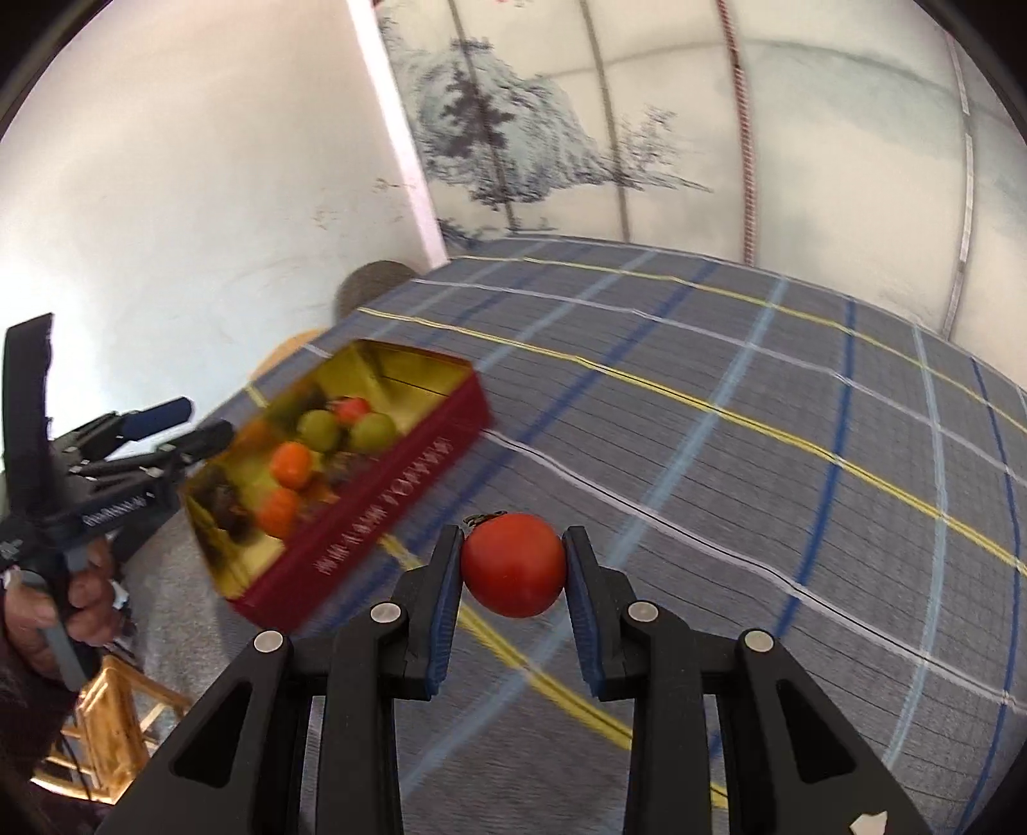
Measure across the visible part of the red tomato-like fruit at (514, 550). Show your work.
True size ≈ 3.1 cm
Opposite edges: (511, 618), (516, 512)
Size in the image = √((516 − 511)² + (618 − 512)²) = 106 px
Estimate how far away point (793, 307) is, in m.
0.355
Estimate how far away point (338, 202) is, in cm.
138.7
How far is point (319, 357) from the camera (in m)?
0.489
